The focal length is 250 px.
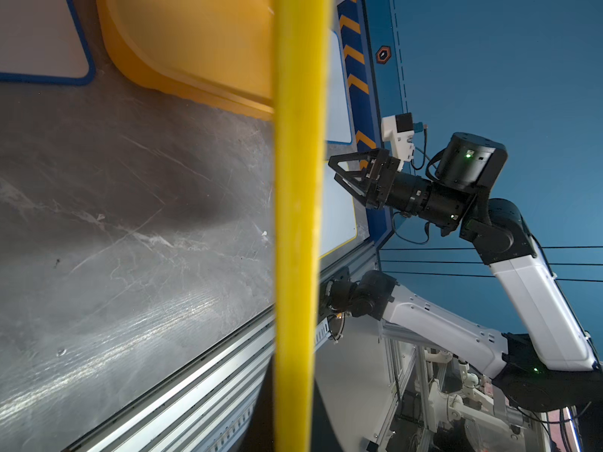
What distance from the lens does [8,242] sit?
0.207 meters

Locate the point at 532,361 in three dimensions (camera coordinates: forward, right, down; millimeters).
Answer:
(416, 360, 198)

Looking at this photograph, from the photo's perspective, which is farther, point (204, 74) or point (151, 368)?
point (204, 74)

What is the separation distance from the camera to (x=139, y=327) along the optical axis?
11.25 inches

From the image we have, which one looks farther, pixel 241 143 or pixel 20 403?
pixel 241 143

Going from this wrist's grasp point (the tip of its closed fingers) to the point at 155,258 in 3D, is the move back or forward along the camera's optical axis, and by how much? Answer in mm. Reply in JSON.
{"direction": "forward", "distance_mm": 207}

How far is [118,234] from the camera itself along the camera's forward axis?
0.896 feet

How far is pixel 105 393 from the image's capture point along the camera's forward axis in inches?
10.17

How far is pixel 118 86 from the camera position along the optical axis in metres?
0.279

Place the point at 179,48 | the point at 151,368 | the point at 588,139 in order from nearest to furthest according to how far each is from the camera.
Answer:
the point at 151,368 → the point at 179,48 → the point at 588,139

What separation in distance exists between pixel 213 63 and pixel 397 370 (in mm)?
1053

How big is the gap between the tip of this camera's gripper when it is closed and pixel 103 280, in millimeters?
264

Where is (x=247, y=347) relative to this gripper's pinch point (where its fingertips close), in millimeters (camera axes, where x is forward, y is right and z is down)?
(315, -85, 135)

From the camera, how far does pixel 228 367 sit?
38.2cm

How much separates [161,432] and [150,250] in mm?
206

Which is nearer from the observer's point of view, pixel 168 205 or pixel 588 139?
pixel 168 205

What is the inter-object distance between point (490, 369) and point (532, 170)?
17.22 inches

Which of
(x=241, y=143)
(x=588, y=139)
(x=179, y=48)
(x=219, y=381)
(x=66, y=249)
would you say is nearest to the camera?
(x=66, y=249)

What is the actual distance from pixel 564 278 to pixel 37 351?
0.925m

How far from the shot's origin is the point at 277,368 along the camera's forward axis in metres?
0.058

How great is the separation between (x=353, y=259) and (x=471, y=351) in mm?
323

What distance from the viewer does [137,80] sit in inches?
10.92

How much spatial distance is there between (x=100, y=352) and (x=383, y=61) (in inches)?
33.85

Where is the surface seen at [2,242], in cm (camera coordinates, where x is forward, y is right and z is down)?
(20.5, -25.6, 1.4)

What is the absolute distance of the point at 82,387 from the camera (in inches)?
9.57

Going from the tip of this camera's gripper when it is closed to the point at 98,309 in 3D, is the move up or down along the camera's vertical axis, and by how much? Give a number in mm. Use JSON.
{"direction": "down", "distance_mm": 33}

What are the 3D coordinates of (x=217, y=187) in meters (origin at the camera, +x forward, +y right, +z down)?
(0.377, -0.128, -0.055)
